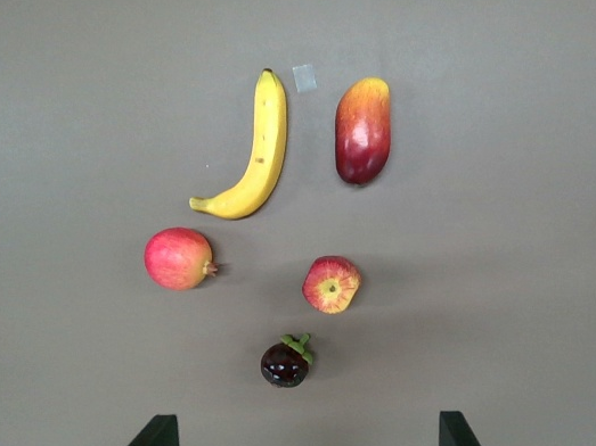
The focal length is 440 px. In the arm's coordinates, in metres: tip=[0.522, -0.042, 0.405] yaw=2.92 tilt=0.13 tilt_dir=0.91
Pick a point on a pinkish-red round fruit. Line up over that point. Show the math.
Pinkish-red round fruit: pixel (178, 254)
Going straight down, the gripper lands at: (349, 238)
Error right in the picture ≈ -0.197 m
Error up in the picture ≈ -0.004 m
Picture right, in the arm's axes = (cos(yaw), sin(yaw)) = (cos(2.92), sin(2.92)) = (-0.976, 0.220)
Picture up, in the arm's axes = (-sin(yaw), cos(yaw)) = (-0.220, -0.976)
Move = error right × picture right + error up × picture up = -0.197 × (-0.976, 0.220) + (-0.004) × (-0.220, -0.976) = (0.193, -0.039) m
New position = tip + move = (0.522, -0.042) + (0.193, -0.039) = (0.715, -0.081) m
Distance to move = √(0.193² + (-0.039)²) = 0.197 m
Lined up already (within 0.02 m)? 0.197 ≥ 0.02, so no
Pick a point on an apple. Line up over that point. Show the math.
Apple: pixel (332, 282)
Going straight down, the gripper lands at: (349, 238)
Error right in the picture ≈ -0.019 m
Error up in the picture ≈ -0.042 m
Picture right, in the arm's axes = (cos(yaw), sin(yaw)) = (cos(2.92), sin(2.92)) = (-0.976, 0.220)
Picture up, in the arm's axes = (-sin(yaw), cos(yaw)) = (-0.220, -0.976)
Move = error right × picture right + error up × picture up = -0.019 × (-0.976, 0.220) + (-0.042) × (-0.220, -0.976) = (0.028, 0.037) m
New position = tip + move = (0.522, -0.042) + (0.028, 0.037) = (0.550, -0.005) m
Distance to move = √(0.028² + 0.037²) = 0.046 m
Lined up already (within 0.02 m)? 0.046 ≥ 0.02, so no
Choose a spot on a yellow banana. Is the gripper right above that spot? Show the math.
Yellow banana: pixel (236, 203)
Going straight down, the gripper lands at: (349, 238)
Error right in the picture ≈ -0.133 m
Error up in the picture ≈ 0.051 m
Picture right, in the arm's axes = (cos(yaw), sin(yaw)) = (cos(2.92), sin(2.92)) = (-0.976, 0.220)
Picture up, in the arm's axes = (-sin(yaw), cos(yaw)) = (-0.220, -0.976)
Move = error right × picture right + error up × picture up = -0.133 × (-0.976, 0.220) + 0.051 × (-0.220, -0.976) = (0.119, -0.079) m
New position = tip + move = (0.522, -0.042) + (0.119, -0.079) = (0.641, -0.121) m
Distance to move = √(0.119² + (-0.079)²) = 0.143 m
Lined up (within 0.02 m)? 0.143 ≥ 0.02, so no
